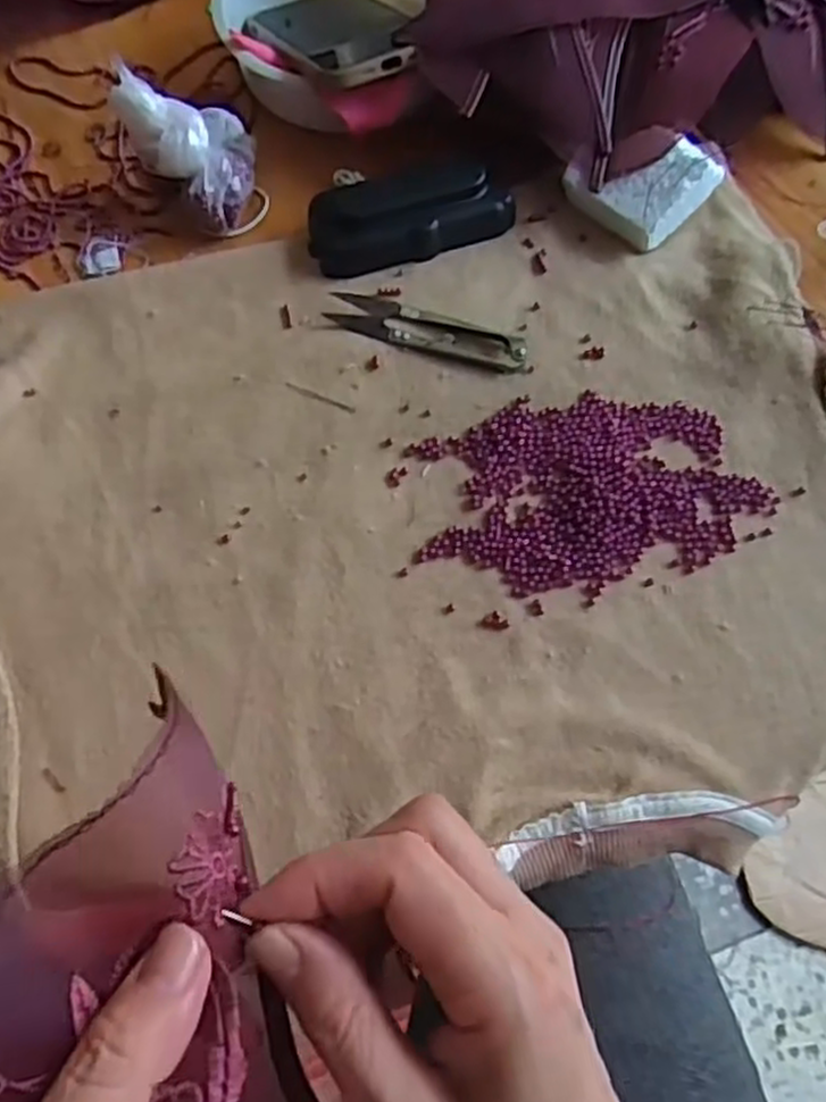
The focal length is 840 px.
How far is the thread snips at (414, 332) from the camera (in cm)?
42.3
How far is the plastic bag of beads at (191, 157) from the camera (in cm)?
44.9
